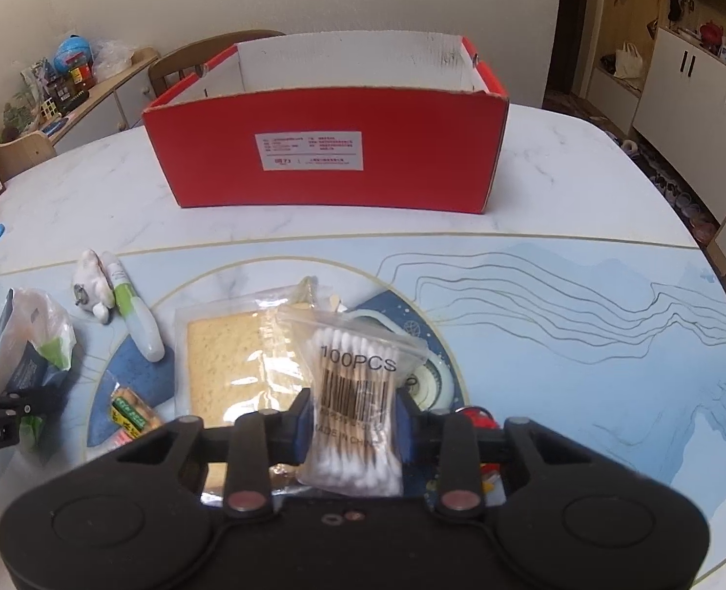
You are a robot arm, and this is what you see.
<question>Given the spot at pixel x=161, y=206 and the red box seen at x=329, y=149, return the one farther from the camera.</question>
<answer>the spot at pixel x=161, y=206</answer>
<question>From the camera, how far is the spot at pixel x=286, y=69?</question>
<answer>386 millimetres</answer>
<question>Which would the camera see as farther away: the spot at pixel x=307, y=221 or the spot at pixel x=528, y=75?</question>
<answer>the spot at pixel x=528, y=75</answer>
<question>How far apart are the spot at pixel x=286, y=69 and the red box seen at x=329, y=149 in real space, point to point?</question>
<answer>229 millimetres</answer>
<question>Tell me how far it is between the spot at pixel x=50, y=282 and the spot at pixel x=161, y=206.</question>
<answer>150 millimetres</answer>
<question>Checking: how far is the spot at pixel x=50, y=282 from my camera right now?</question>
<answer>275 millimetres</answer>
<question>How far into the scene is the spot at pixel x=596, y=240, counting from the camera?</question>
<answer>276 millimetres</answer>
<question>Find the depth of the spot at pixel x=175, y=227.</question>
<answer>304 millimetres</answer>
